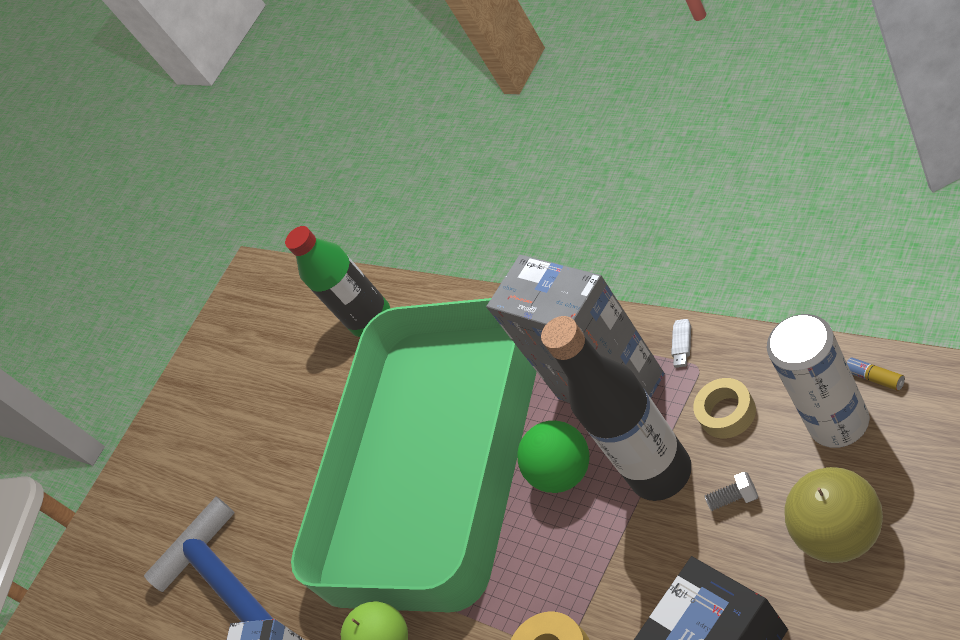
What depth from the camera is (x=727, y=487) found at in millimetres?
1094

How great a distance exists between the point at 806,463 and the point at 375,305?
52.7 centimetres

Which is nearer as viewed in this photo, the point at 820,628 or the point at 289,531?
the point at 820,628

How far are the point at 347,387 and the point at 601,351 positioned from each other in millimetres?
319

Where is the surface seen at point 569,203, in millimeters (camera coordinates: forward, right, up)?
(2525, 178, 232)

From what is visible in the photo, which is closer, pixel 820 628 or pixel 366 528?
pixel 820 628

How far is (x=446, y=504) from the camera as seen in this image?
4.064 ft

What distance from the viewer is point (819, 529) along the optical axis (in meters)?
0.985

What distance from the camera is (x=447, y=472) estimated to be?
4.136ft

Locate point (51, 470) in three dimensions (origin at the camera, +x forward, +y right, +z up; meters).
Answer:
(2.784, -0.939, -0.330)

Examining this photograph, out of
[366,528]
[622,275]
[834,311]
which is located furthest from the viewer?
[622,275]

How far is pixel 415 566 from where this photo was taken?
1213 mm

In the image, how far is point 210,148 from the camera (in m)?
3.223

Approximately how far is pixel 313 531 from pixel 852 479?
1.740 ft

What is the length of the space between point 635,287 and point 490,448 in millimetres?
1180

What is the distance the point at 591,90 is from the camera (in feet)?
8.819

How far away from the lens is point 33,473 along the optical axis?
2.806 m
